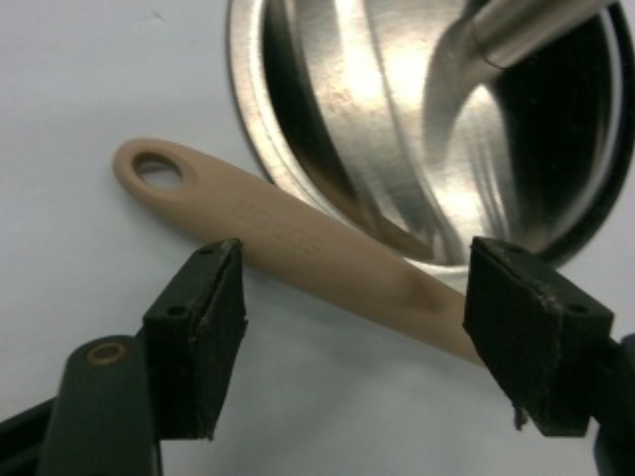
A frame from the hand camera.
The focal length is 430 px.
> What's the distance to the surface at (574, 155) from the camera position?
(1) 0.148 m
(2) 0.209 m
(1) 0.148 m
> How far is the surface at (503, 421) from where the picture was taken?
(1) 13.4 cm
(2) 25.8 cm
(1) 13.4 cm
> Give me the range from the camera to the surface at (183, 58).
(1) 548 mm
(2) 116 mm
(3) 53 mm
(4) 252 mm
(2) 116 mm
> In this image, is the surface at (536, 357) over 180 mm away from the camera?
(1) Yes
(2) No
(2) No
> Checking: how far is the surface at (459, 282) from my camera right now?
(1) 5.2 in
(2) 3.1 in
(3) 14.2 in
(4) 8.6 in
(1) 5.2 in
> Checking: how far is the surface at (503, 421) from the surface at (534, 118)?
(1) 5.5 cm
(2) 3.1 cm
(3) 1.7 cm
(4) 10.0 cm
(4) 10.0 cm
